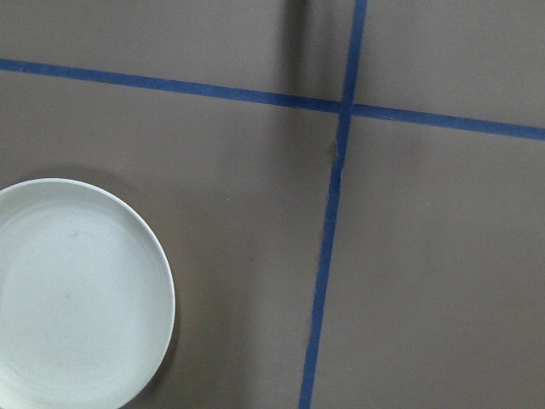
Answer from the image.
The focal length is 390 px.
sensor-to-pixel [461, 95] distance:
326 millimeters
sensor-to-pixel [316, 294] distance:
336 millimeters
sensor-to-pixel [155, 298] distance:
333 millimeters
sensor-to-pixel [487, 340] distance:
332 millimeters
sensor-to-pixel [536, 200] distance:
327 millimeters
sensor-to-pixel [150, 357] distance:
334 millimeters
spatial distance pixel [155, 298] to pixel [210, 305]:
47 millimeters
